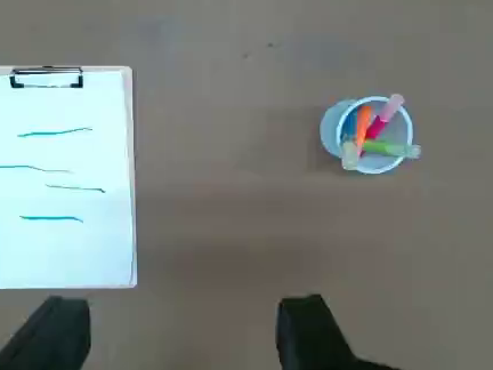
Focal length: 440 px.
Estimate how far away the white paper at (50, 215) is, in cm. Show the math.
Real span ≈ 27.7 cm
Edges: (45, 89), (53, 286)
Span in pixels = √((53 - 45)² + (286 - 89)²) = 197 px
Depth = focal length × real span / span in pixels = 440 × 27.7 / 197 = 61.9 cm
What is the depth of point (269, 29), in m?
0.583
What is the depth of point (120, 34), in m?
0.580
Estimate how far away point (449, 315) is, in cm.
65.0
